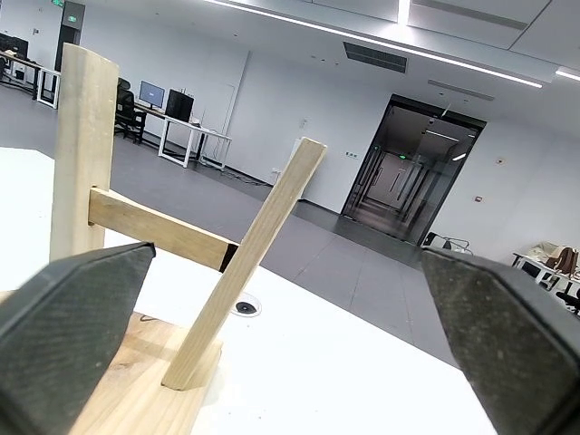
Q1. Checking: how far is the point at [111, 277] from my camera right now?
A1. 7.2cm

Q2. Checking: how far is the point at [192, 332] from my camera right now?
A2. 21.0cm

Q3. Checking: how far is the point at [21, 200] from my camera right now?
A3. 42.3cm

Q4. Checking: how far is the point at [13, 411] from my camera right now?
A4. 4.6cm

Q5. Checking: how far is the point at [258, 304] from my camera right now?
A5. 39.5cm

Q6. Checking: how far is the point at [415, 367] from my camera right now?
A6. 39.4cm

